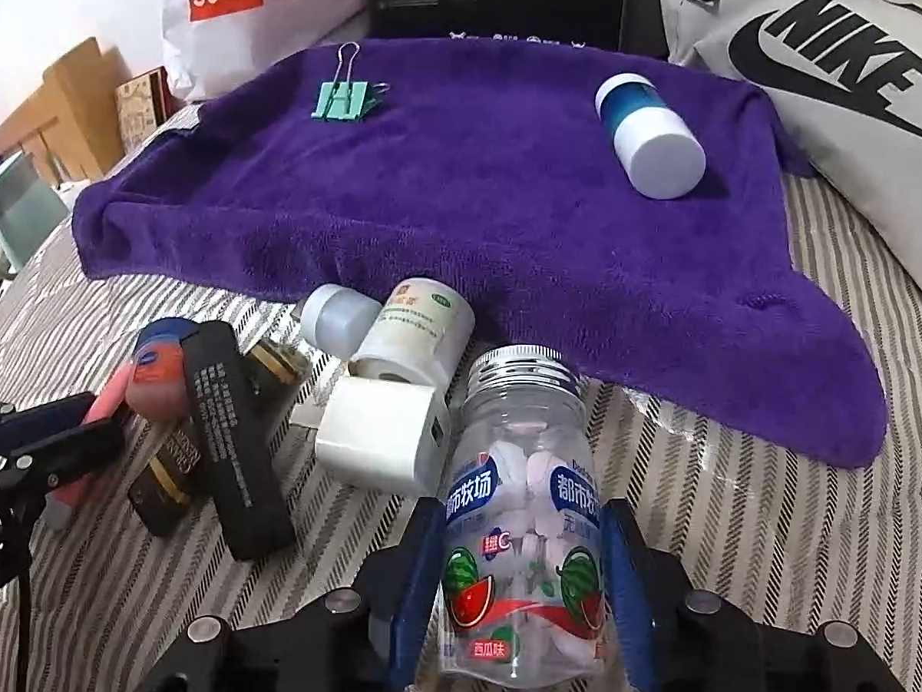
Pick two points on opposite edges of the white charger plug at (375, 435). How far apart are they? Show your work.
Actual size ≈ 3.4 cm
Endpoints: (317, 427), (446, 445)
Apparent size = √((446 − 317)² + (445 − 427)²) = 130 px
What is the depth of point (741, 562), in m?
0.116
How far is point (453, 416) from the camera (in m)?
0.140
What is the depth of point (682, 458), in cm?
13.4
